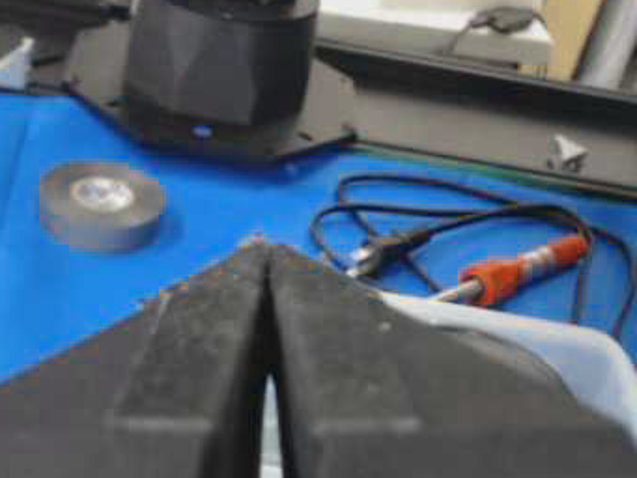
Please give distance of the surface at (572, 342) from the surface at (583, 322). Give it in inches. Roughly is fine.

Roughly 6 inches.

Which is farther away in this picture, the surface at (540, 421) or the surface at (544, 183)?

The surface at (544, 183).

In this picture, how far from the camera is the surface at (572, 342) in inches? Roughly is fine.

Roughly 22 inches.

Let me know the depth of the surface at (124, 191). Give it in inches. Roughly is fine.

Roughly 27 inches.

how far away is the surface at (497, 58) from the camera in this shot
Give it in inches. Roughly is fine.

Roughly 48 inches.

Depth of the surface at (583, 322) minus depth of the surface at (529, 404) in inches? Roughly is fine.

Roughly 24 inches.

What's the distance between the surface at (529, 404) and the surface at (544, 183) in inches? Roughly is fine.

Roughly 30 inches.

